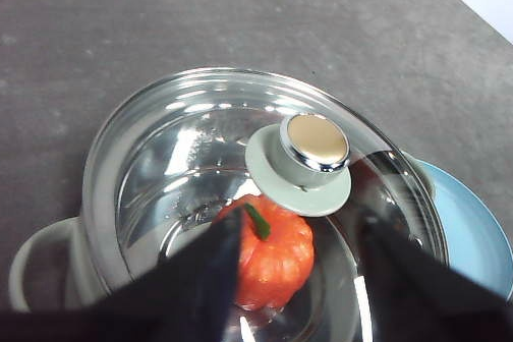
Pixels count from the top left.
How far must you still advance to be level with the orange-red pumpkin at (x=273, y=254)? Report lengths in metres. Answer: 0.148 m forward.
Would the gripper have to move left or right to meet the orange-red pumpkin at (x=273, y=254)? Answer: left
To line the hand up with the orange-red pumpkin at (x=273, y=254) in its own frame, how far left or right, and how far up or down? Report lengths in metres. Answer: 0.019 m left, 0.118 m down.
